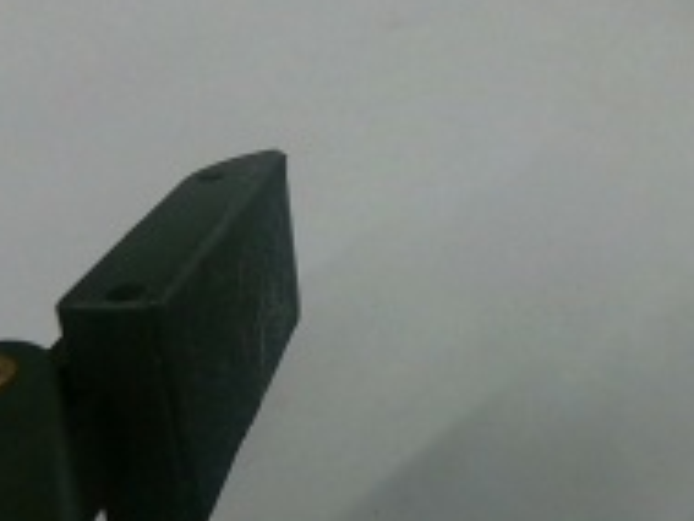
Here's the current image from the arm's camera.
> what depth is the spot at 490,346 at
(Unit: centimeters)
13.3 centimeters.
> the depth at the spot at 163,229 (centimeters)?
8.6 centimeters.
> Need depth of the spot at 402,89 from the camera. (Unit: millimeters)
176 millimeters.
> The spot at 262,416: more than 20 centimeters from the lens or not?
No.
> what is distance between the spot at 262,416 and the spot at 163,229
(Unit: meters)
0.054 meters.
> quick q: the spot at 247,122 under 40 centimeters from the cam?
Yes.
